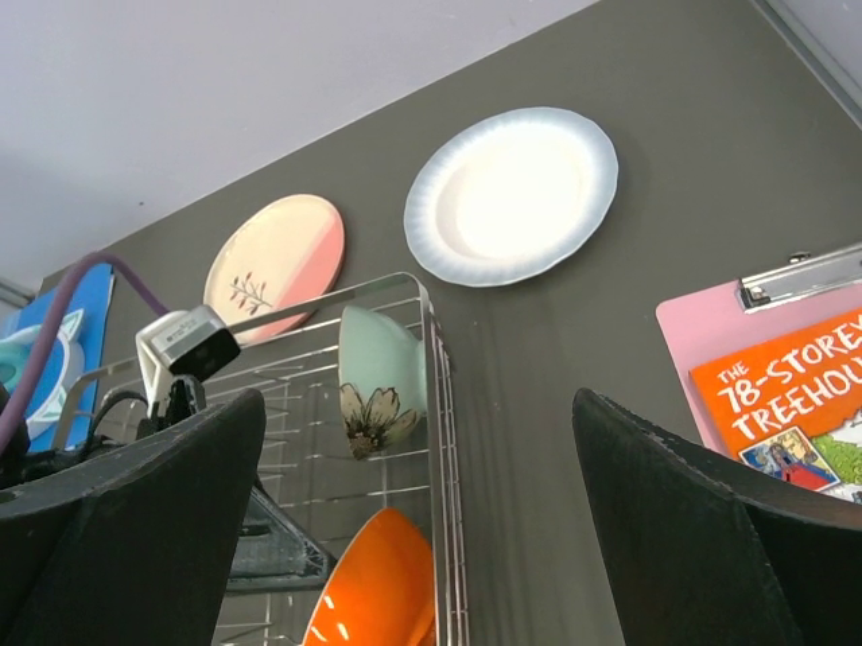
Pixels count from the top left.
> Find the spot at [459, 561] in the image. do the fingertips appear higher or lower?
higher
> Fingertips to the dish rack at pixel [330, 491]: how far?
14.4 in
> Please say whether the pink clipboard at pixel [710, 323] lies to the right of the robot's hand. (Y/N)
Y
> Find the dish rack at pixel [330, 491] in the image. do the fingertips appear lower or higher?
higher
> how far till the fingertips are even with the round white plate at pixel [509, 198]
13.8 in
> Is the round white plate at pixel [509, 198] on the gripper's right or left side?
right
